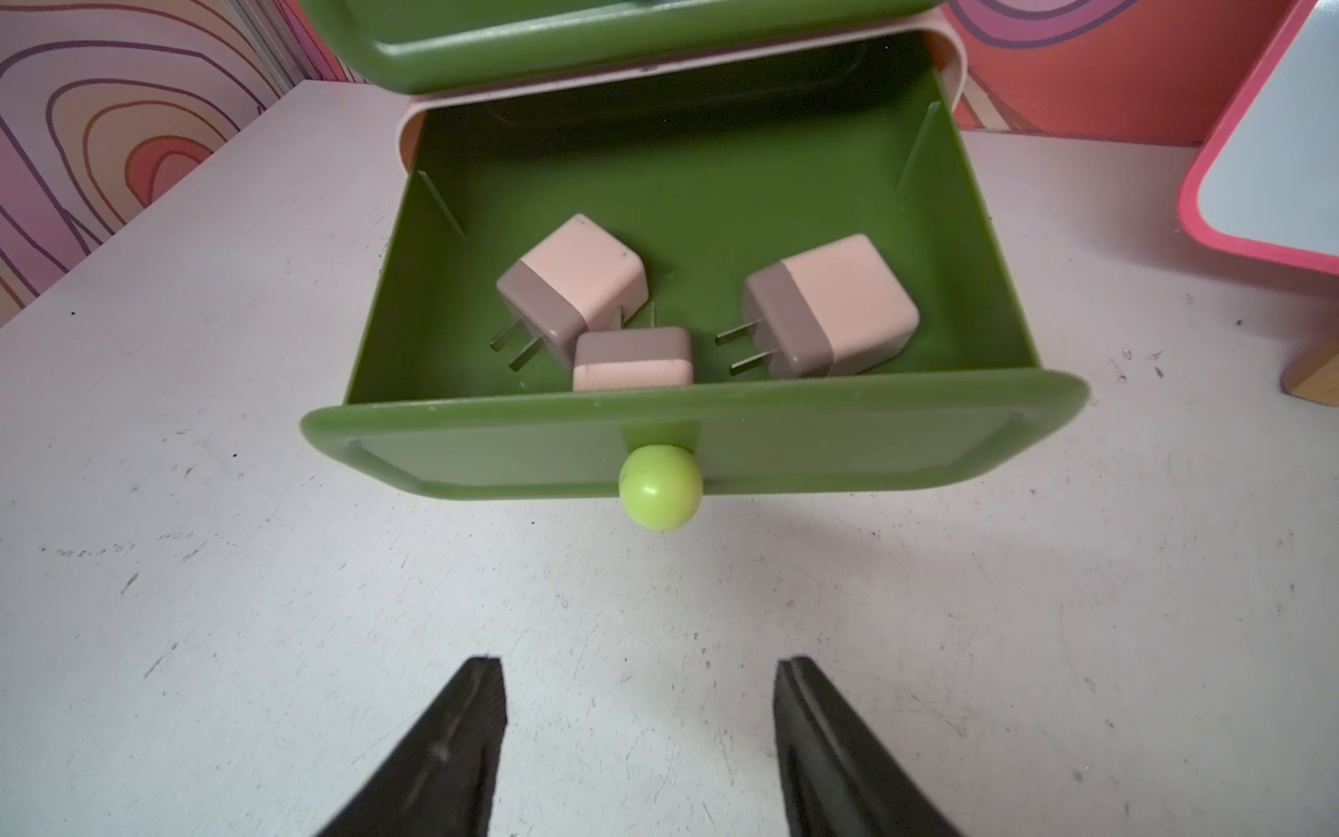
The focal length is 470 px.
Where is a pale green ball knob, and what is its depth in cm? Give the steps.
Pixel: (657, 478)
Edge pixels: (619, 487), (702, 487)
Span in the image = 702 - 619 = 83 px
Actual span ≈ 2.2 cm
Distance from the camera = focal length · actual span / span in the image = 470 · 2.2 / 83 = 12.5 cm
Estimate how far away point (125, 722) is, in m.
0.218
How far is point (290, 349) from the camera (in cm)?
32.7
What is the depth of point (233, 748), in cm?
20.6
